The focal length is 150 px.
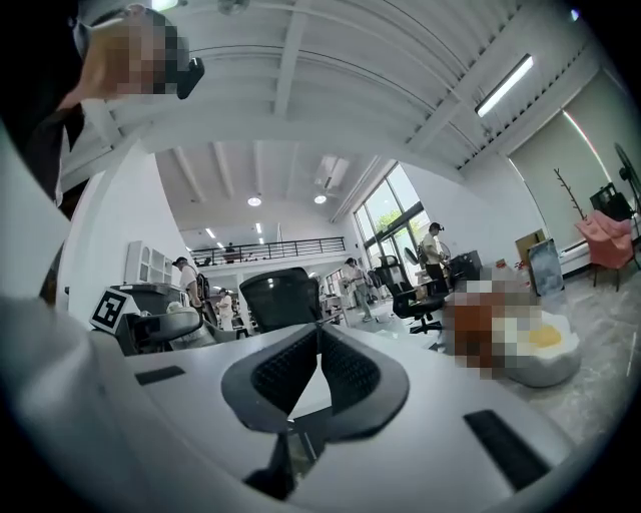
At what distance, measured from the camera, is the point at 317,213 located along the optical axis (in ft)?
26.07

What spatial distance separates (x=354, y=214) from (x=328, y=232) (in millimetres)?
1638

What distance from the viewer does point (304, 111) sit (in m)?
1.23

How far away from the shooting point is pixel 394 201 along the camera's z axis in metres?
4.88

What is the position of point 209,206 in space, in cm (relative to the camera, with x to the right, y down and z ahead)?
(-542.0, -222.5, 628.7)

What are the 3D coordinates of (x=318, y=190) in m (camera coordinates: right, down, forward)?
(-0.079, -2.944, 6.945)

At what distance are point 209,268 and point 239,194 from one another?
3.77 metres

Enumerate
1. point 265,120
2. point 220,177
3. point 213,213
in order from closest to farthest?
point 265,120 < point 220,177 < point 213,213

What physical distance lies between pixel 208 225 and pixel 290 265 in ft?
14.83

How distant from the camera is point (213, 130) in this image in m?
1.01

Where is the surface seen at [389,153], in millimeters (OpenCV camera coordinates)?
(914, -1317, 1715)

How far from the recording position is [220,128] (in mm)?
1026

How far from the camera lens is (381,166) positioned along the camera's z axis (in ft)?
15.27

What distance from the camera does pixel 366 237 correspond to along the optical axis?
665.9 cm

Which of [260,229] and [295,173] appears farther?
[260,229]

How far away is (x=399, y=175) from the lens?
4444mm

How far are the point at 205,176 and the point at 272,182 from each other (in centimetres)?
295.6

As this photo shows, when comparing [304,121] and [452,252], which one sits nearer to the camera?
[304,121]

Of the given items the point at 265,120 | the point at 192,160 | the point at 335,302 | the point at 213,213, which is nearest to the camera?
the point at 265,120

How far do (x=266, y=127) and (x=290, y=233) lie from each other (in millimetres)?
6227

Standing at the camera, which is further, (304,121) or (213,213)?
(213,213)

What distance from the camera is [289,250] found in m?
7.06

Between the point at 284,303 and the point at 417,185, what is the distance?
456.2 cm
